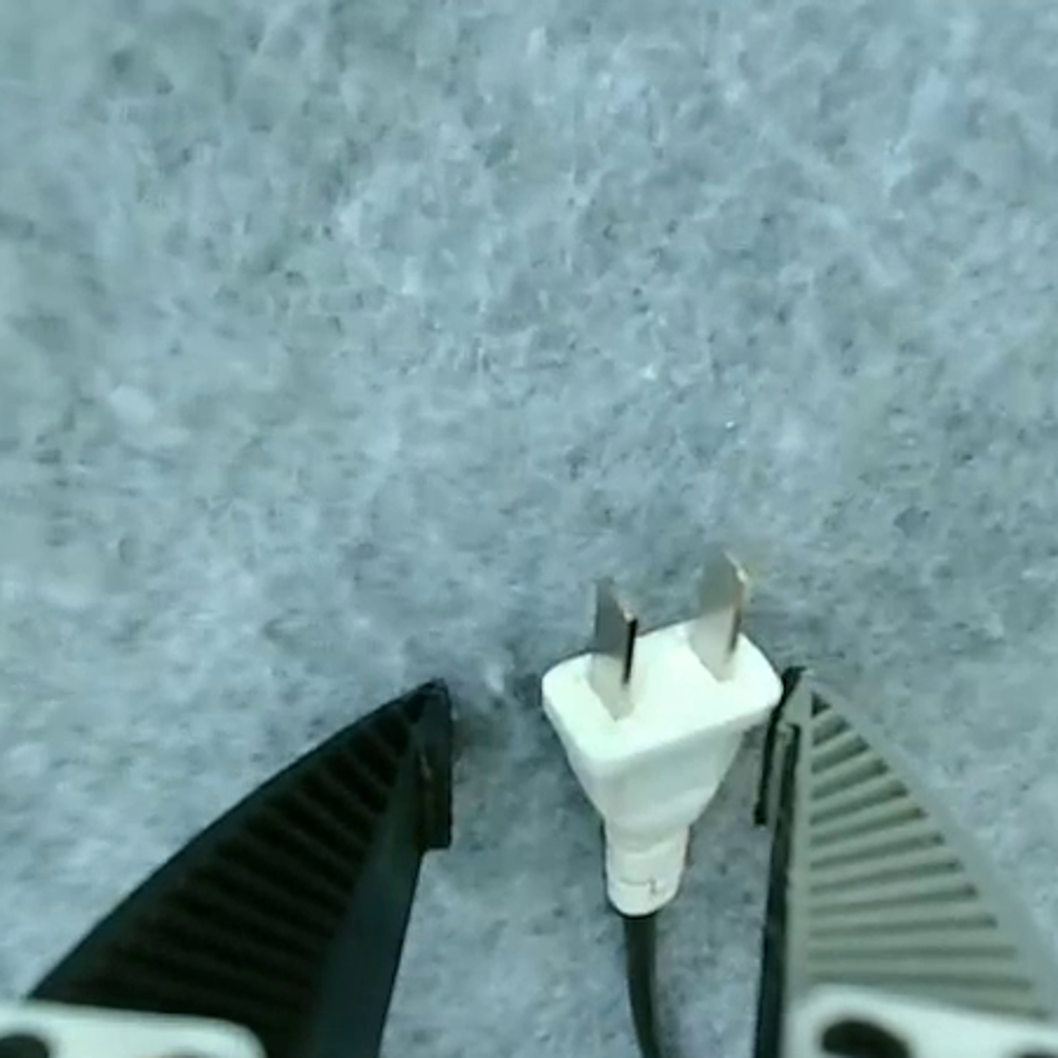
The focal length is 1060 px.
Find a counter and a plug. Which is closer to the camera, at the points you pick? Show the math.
Counter: pixel (224, 353), depth ≈ 9.1 cm
Plug: pixel (658, 716), depth ≈ 11.2 cm
Depths: 9.1 < 11.2
Answer: counter
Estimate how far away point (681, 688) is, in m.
0.114
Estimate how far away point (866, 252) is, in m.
0.099
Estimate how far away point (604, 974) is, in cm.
15.1
